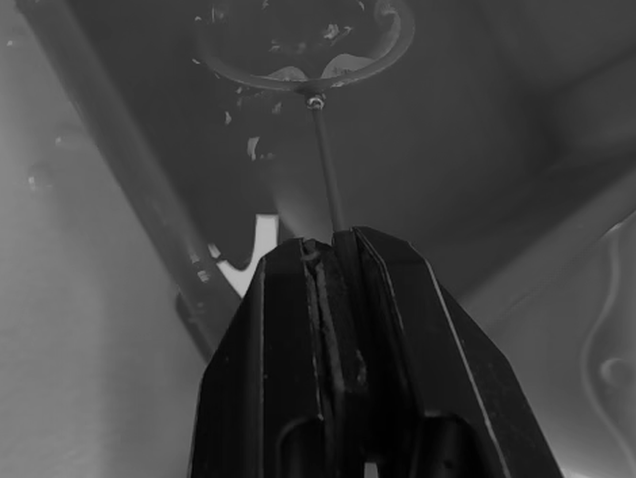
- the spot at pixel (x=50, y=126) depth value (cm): 17.0
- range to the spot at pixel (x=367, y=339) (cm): 6.9
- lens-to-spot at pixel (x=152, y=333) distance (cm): 17.0
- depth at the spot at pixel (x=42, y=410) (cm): 15.9
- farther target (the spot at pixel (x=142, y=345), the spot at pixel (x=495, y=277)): spot at pixel (x=142, y=345)
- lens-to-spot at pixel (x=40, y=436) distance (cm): 15.8
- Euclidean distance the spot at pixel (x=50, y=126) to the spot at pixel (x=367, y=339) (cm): 14.7
